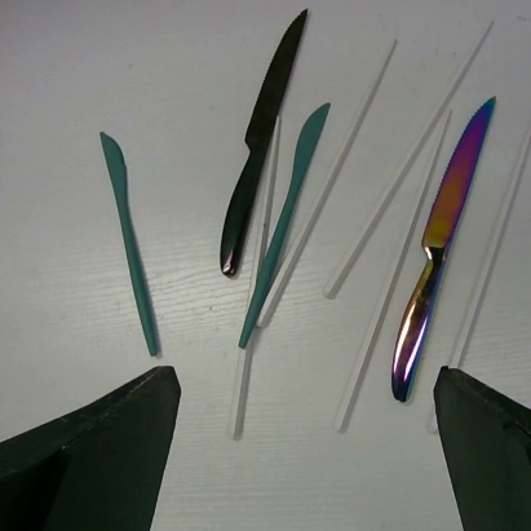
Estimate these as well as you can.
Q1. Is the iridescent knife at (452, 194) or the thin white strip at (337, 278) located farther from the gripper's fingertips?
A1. iridescent knife

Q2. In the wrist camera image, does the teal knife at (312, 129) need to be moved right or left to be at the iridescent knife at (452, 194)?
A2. right

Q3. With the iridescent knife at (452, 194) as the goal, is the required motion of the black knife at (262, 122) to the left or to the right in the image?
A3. right

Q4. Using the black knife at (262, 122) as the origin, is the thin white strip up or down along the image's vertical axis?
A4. down

